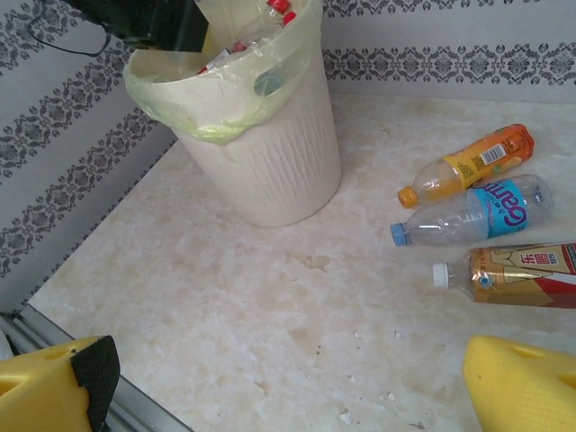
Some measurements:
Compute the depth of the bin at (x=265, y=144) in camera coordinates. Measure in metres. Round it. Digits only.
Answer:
0.46
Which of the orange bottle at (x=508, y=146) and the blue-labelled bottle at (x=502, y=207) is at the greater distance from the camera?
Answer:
orange bottle
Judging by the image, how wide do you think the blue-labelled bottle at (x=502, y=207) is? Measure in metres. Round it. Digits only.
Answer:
0.07
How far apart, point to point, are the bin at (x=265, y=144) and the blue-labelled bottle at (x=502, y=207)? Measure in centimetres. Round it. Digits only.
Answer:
31
